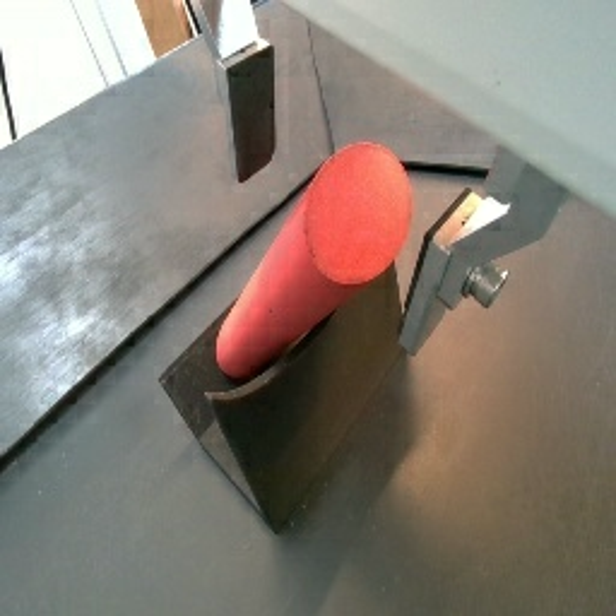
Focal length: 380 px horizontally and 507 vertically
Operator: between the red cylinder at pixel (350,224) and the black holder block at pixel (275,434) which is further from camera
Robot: The black holder block.
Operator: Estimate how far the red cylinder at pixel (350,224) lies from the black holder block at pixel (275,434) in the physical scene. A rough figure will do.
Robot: 0.09 metres.
